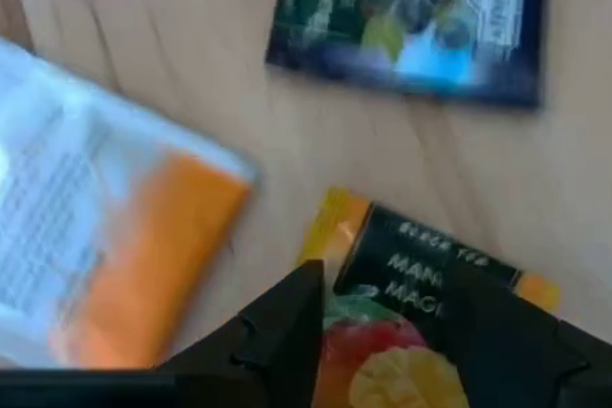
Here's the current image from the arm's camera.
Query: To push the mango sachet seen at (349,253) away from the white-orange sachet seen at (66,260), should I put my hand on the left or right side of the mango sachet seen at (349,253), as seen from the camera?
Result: left
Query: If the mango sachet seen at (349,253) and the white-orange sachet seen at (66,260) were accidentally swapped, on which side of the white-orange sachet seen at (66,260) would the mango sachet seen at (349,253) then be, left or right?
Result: left
